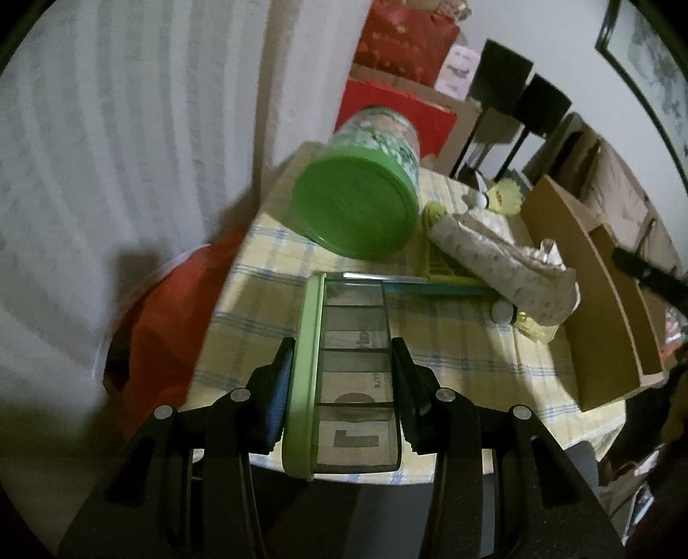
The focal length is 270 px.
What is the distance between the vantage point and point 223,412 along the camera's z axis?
0.066 metres

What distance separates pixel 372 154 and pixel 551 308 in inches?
8.24

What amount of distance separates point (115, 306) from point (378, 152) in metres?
0.386

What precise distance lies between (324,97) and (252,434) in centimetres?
48.4

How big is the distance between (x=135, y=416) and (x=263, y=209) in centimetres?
29.2

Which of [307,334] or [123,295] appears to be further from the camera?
[123,295]

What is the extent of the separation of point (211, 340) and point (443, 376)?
0.177 metres

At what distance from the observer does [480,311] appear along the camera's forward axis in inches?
9.28

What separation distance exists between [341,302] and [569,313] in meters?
0.211

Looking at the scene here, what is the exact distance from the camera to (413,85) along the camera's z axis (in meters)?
0.514

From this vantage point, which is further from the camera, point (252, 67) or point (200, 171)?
point (200, 171)

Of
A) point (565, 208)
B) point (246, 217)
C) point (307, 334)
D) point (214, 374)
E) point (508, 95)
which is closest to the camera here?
point (307, 334)

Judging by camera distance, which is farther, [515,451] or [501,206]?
[501,206]

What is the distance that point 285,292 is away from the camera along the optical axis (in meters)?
0.206

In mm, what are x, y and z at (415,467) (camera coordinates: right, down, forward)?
(49, 128, 142)

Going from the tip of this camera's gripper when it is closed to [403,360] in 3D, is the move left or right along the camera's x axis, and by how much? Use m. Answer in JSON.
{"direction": "right", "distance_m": 0.024}

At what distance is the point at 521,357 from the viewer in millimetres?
215

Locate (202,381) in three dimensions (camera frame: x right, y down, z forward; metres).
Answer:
(-0.094, 0.070, 0.152)

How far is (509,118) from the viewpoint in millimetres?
799

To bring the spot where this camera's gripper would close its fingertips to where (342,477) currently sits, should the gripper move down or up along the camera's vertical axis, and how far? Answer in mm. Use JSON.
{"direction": "down", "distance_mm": 91}

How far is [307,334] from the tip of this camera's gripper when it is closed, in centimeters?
2.4

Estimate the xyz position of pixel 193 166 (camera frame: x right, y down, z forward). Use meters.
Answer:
(-0.197, -0.149, 0.291)

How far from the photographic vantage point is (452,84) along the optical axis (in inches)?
20.70

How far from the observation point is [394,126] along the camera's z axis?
22.0 centimetres

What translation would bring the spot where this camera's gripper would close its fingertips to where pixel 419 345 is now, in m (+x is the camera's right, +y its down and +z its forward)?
(0.062, 0.019, 0.071)

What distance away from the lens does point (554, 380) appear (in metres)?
0.205

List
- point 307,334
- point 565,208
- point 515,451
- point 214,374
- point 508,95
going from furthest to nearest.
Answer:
point 508,95, point 565,208, point 214,374, point 307,334, point 515,451
